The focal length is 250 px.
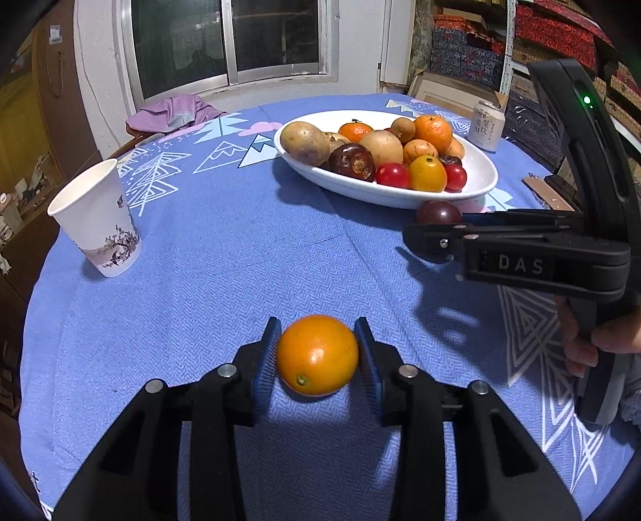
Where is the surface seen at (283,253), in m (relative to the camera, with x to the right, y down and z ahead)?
(-0.024, -0.008, 0.175)

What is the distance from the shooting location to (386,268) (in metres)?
0.164

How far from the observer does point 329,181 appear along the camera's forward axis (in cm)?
18.2

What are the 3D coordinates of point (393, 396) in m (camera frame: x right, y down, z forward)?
(0.025, 0.043, 0.069)

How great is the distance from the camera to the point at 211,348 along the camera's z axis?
0.414ft

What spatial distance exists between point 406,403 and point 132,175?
43.3 centimetres

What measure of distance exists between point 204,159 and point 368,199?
245 mm

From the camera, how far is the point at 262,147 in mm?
308

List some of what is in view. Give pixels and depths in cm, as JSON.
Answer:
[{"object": "orange fruit", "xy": [317, 355], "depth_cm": 9.2}]

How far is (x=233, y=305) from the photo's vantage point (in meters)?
0.147

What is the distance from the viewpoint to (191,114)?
2.443 feet

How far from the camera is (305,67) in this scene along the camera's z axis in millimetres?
1120

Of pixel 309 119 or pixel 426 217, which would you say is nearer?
pixel 426 217

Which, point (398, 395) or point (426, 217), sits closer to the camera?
point (398, 395)

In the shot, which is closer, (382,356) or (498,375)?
(382,356)

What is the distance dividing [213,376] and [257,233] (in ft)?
0.439

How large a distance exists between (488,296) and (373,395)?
0.129m

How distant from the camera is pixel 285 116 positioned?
0.397 metres
